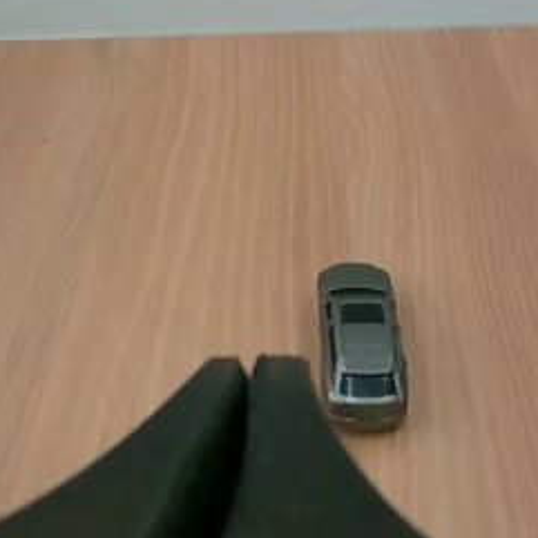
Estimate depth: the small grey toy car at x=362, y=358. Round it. The small grey toy car at x=362, y=358 sits about 10 in away.
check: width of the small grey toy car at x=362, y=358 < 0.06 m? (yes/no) Yes
